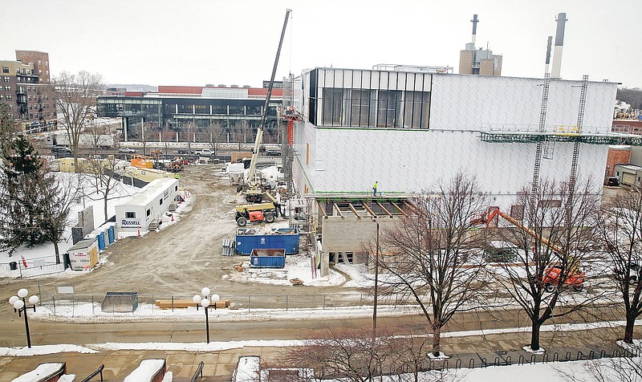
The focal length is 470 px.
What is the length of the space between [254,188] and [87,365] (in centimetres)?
2861

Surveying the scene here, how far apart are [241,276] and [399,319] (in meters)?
10.3

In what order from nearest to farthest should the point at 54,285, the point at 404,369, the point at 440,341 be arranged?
the point at 404,369
the point at 440,341
the point at 54,285

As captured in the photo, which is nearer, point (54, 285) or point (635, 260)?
point (635, 260)

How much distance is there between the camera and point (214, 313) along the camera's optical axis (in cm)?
2384

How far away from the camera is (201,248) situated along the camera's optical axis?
34188 mm

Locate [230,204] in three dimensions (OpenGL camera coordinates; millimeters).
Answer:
(-9171, -1345, -47531)

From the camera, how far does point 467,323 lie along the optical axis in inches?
920

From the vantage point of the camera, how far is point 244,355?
19.2 metres

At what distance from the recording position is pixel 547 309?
20000mm

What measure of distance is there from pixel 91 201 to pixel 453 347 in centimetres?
3917

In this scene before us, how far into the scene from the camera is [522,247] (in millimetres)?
21906

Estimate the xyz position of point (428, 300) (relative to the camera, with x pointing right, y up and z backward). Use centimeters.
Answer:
(600, -609, -2600)

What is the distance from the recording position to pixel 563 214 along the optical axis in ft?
75.3

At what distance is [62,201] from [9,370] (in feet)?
55.7

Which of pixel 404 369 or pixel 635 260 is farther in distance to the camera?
pixel 635 260

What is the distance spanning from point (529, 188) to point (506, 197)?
183 cm

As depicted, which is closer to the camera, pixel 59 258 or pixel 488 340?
pixel 488 340

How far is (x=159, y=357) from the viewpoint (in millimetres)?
19688

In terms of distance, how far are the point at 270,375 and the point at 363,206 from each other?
18820mm

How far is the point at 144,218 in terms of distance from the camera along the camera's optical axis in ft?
122

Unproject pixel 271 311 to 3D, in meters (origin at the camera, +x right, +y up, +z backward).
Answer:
(-2.55, -6.23, -24.14)

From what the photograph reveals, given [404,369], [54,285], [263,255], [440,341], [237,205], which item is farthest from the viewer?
[237,205]
